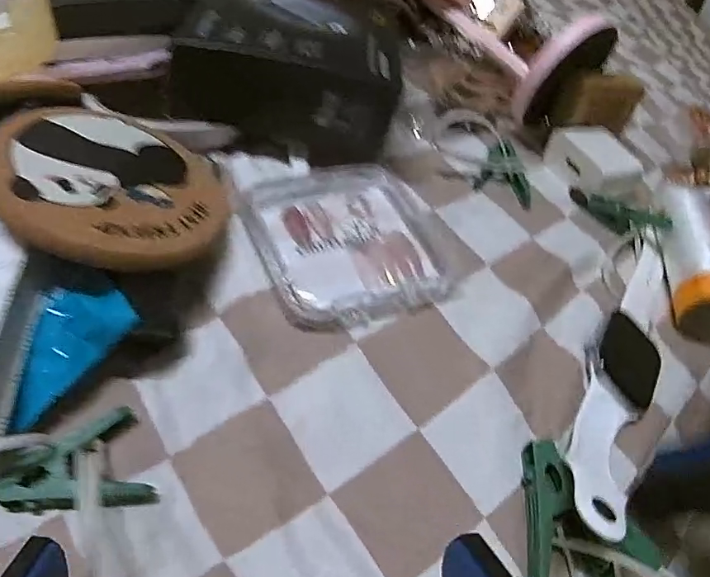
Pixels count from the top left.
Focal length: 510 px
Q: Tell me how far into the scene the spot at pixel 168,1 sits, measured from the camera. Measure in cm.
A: 25.4
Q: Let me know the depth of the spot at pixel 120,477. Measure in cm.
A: 13.6
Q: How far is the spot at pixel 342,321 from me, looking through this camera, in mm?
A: 188
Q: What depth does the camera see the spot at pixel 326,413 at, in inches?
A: 6.5
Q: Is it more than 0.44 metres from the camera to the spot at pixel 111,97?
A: no
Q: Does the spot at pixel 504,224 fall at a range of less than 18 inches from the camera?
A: yes
